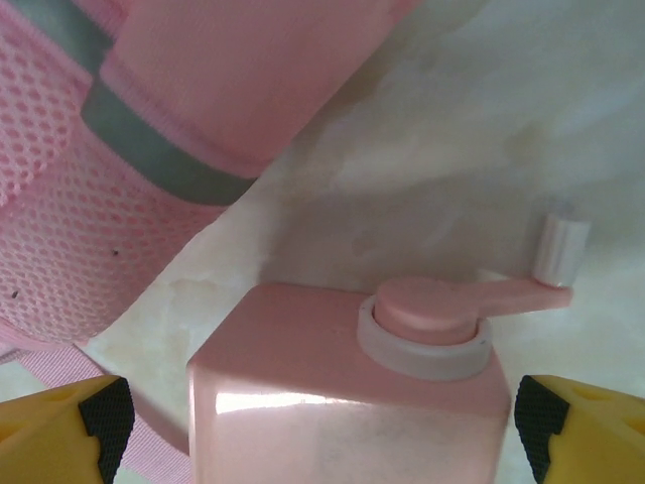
Out of the point at <102, 211> and the point at <461, 177>, closest to the camera is the point at <102, 211>.
The actual distance between the point at <140, 66> and the point at <270, 392> is close to 7.0 centimetres.
The point at <140, 66> lies at roughly 6.9 centimetres from the camera.
The range from the camera to the point at <503, 388> is 8.9 centimetres.
From the lens, the point at <270, 392> is about 8.9 centimetres away.
The point at <90, 307> is at a depth of 9.8 centimetres.
Measured point to point, the point at <90, 307> and the point at <222, 161> are 5.3 centimetres apart.
Looking through the camera, the point at <222, 161> is about 7.9 centimetres away.
